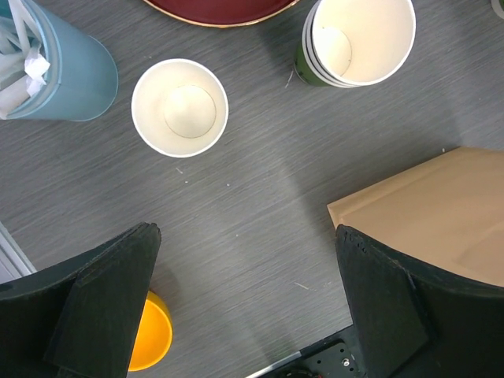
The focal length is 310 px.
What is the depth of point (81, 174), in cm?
40.1
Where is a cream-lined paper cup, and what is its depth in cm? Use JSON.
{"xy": [179, 101], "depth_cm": 36.1}
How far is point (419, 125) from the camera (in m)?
0.42
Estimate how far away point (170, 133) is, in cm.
35.0
